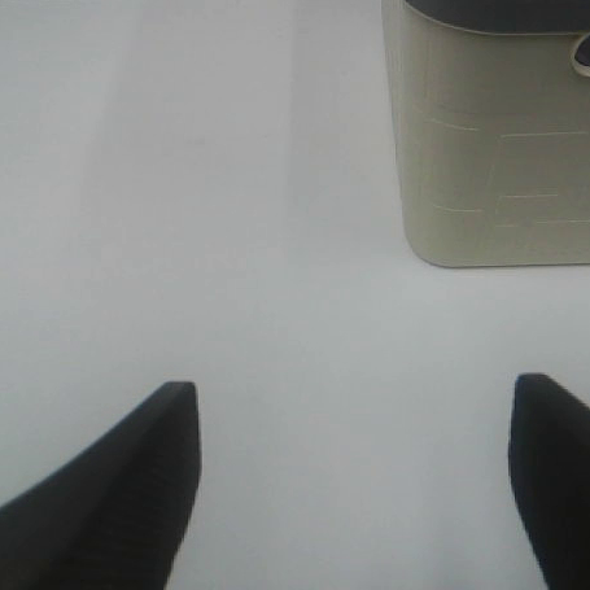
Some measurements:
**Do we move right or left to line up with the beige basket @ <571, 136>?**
right

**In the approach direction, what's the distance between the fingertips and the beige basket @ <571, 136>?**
25 centimetres

